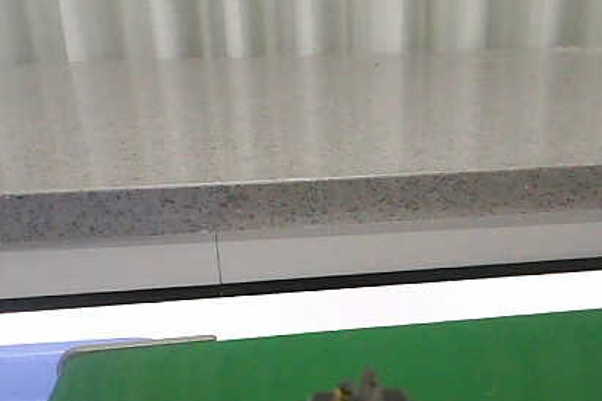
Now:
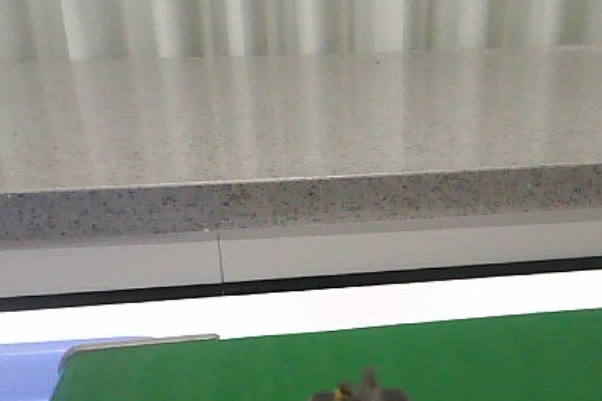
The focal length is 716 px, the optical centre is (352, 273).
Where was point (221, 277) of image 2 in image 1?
[219, 278]
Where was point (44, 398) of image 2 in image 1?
[42, 399]
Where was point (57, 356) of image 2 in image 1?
[55, 357]
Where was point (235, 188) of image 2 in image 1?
[233, 189]
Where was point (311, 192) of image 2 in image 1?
[309, 193]
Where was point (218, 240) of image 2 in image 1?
[217, 242]
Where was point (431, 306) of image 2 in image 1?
[430, 307]
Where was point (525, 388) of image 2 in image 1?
[524, 388]
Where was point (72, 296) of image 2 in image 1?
[70, 297]
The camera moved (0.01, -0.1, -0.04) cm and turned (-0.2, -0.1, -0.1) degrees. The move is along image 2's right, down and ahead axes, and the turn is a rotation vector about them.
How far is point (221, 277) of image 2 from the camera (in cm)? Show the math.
Same point in image 1: (219, 278)
Lens distortion: small
With the camera's turn undone = (219, 278) rotated by (0.2, 0.1, 0.1) degrees = (220, 275)
Disparity in y = 275 - 277 = -2 px, too small to triangulate
Estimated depth: about 56.6 cm
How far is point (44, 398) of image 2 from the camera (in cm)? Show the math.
Same point in image 1: (42, 399)
Lens distortion: small
With the camera's turn undone = (42, 399) rotated by (0.2, 0.1, 0.1) degrees = (43, 396)
Disparity in y = 396 - 398 = -2 px, too small to triangulate
Estimated depth: about 44.0 cm
